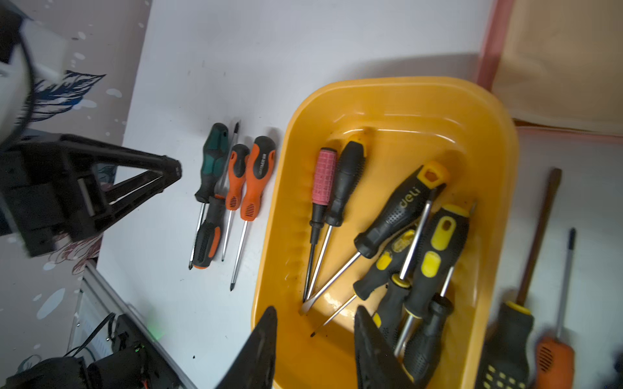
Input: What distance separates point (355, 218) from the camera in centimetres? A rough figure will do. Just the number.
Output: 22
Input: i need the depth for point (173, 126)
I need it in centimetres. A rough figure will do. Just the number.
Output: 39
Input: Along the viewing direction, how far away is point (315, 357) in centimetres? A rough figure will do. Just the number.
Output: 21
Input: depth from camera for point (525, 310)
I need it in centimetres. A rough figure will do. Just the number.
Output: 15
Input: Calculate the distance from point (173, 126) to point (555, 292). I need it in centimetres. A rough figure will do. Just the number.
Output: 52
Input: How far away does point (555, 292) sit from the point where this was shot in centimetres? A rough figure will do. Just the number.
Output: 16
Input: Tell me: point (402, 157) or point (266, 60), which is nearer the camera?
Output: point (402, 157)
